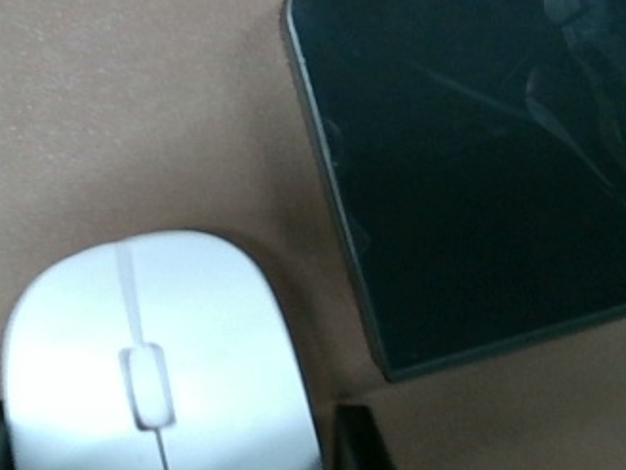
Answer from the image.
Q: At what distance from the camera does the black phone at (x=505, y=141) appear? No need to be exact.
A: 0.15 m
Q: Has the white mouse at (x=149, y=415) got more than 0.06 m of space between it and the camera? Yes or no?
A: yes
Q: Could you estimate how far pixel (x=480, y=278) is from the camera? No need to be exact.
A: 0.15 m
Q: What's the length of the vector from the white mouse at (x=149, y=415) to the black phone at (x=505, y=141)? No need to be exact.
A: 0.09 m
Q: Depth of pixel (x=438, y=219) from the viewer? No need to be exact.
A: 0.15 m
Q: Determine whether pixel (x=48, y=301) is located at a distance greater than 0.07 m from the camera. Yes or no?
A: yes
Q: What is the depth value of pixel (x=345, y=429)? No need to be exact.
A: 0.15 m
